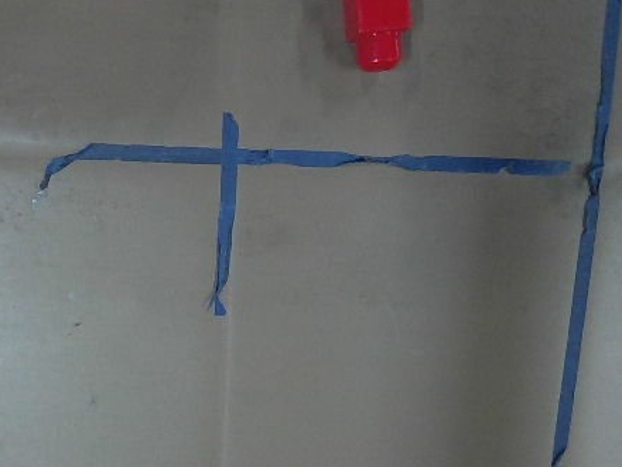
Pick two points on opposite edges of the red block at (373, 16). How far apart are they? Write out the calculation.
Real size ≈ 3.8 cm
Opposite edges: (344, 18), (411, 14)
Apparent size = √((411 - 344)² + (18 - 14)²) = 67 px
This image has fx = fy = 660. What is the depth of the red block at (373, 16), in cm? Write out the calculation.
Distance from the camera = focal length · real size / apparent size = 660 · 3.8 / 67 = 37.4 cm
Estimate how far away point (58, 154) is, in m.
0.408
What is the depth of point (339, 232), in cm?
42.5
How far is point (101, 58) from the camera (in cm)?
39.9
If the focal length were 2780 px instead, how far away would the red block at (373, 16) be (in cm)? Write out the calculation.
Distance from the camera = focal length · real size / apparent size = 2780 · 3.8 / 67 = 157.7 cm
